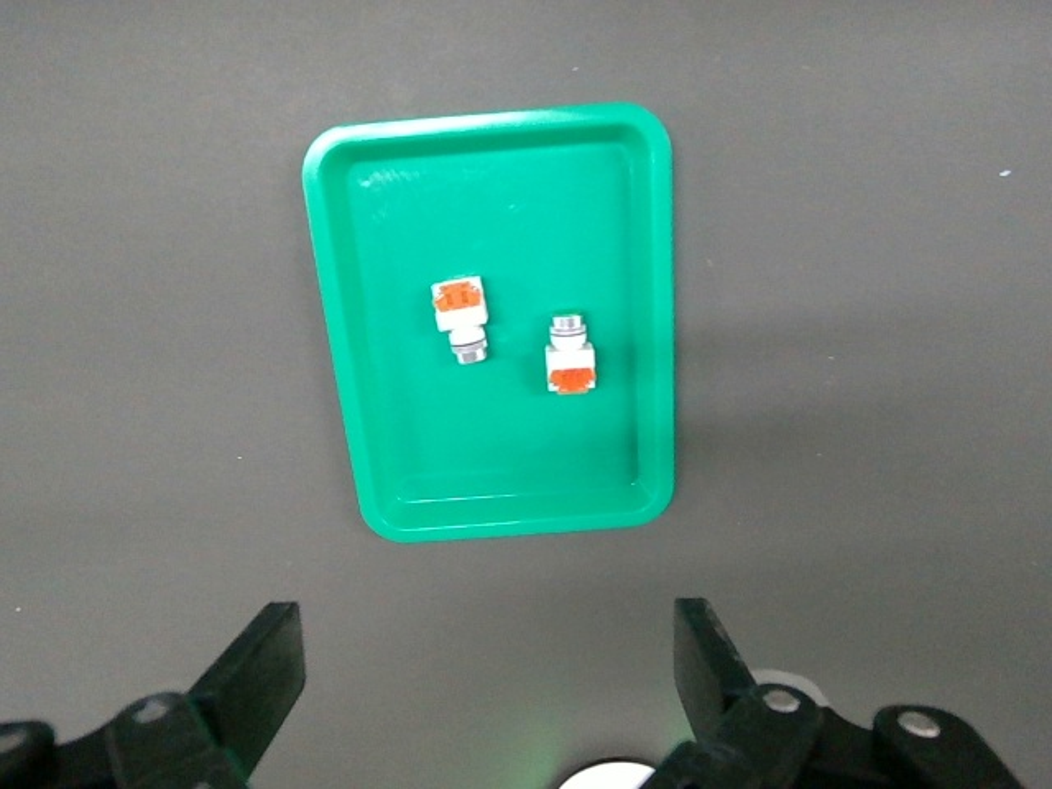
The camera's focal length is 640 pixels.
Q: What's the distance from my viewpoint to the green tray? Roughly is fine.
A: 49 centimeters
Q: Measure the width of the green tray from the image. Roughly is fine.
A: 26 centimeters
